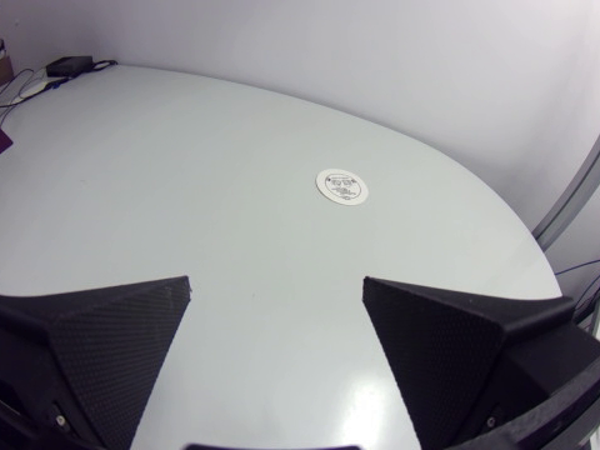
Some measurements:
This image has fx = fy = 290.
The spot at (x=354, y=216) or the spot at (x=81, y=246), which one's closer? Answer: the spot at (x=81, y=246)
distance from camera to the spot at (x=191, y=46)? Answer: 29.1 inches
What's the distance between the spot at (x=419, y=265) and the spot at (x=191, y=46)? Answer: 35.1 inches
